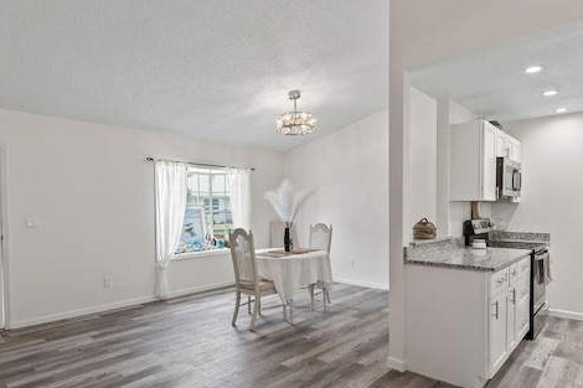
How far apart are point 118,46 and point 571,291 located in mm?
5405

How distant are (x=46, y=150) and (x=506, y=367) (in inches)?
199

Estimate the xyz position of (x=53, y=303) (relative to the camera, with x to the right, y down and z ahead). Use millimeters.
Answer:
(-2741, 1260, 4227)

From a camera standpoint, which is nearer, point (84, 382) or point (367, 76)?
point (84, 382)

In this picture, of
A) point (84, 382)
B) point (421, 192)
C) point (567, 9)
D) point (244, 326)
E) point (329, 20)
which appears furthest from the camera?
point (421, 192)

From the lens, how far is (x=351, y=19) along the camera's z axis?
340cm

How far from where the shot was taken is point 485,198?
3764 millimetres

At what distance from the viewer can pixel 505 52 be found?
2.69m

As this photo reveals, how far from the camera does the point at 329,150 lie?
6.39 meters

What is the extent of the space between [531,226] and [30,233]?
5.88m

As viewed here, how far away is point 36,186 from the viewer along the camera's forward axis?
4.16 m

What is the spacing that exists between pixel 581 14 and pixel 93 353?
4.33 meters

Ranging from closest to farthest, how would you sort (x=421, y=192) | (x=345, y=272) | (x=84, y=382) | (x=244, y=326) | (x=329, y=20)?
1. (x=84, y=382)
2. (x=329, y=20)
3. (x=244, y=326)
4. (x=421, y=192)
5. (x=345, y=272)

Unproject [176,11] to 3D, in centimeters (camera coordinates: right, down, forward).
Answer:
(-90, -143, 294)

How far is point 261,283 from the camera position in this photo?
13.5 feet

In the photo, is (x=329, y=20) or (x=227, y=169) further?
(x=227, y=169)

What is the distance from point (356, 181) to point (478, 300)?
3588mm

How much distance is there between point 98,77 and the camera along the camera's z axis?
12.0 feet

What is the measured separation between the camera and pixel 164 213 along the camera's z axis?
5189 mm

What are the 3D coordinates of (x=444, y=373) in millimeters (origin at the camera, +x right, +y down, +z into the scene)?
(1111, 1308, 2724)

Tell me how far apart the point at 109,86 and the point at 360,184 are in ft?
12.5

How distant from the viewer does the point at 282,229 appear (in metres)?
6.49

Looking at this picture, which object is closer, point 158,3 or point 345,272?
point 158,3
